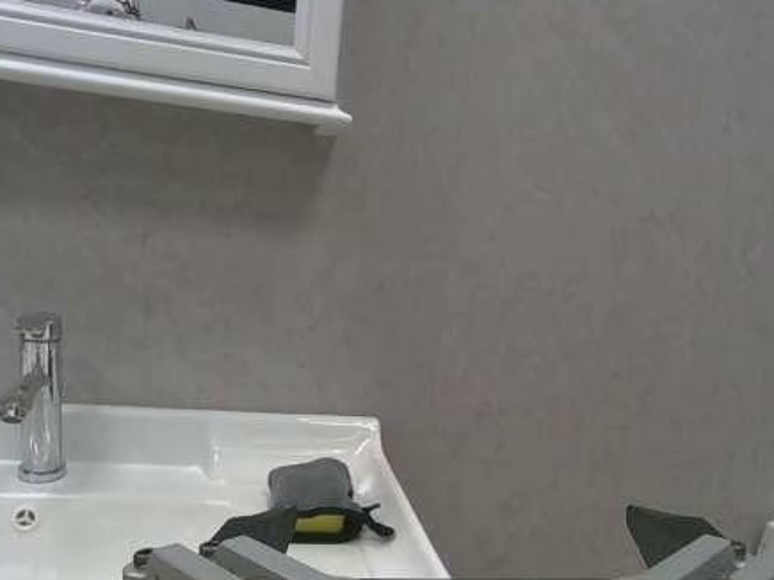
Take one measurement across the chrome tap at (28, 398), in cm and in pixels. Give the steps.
Real size ≈ 19.9 cm
Edge pixels: (27, 314), (31, 483)
Size in pixels = √((31 - 27)² + (483 - 314)²) = 169 px
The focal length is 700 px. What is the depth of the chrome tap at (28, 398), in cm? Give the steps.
Distance from the camera = focal length × real size / size in pixels = 700 × 19.9 / 169 = 82.4 cm
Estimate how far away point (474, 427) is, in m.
1.01
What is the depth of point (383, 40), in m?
0.87
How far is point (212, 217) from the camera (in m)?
0.86
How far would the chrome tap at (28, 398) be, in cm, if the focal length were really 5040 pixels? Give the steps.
Distance from the camera = focal length × real size / size in pixels = 5040 × 19.9 / 169 = 593.5 cm
